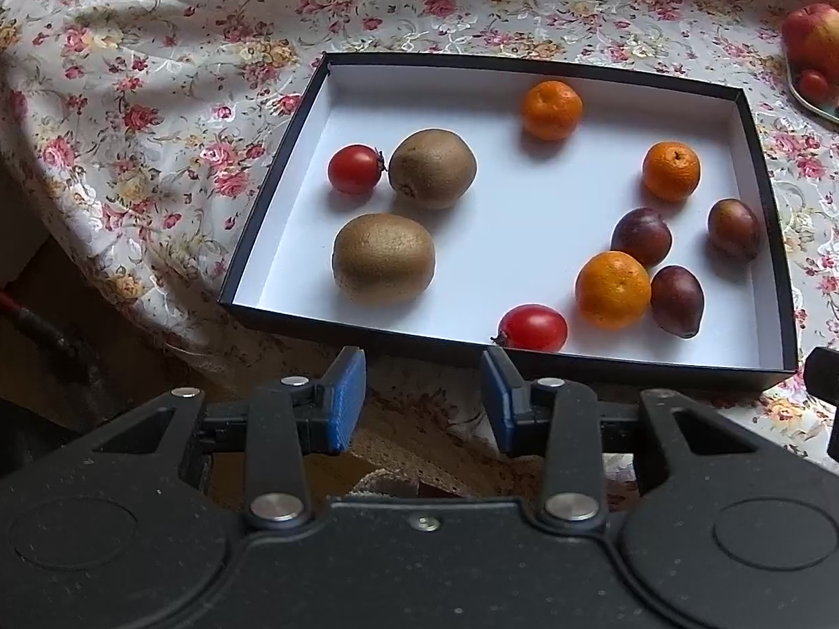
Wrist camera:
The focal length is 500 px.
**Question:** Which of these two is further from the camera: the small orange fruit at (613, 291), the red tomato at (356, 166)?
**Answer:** The red tomato

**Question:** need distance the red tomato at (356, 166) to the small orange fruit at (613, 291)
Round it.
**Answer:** 18 cm

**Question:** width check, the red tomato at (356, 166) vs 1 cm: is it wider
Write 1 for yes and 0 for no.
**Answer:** 1

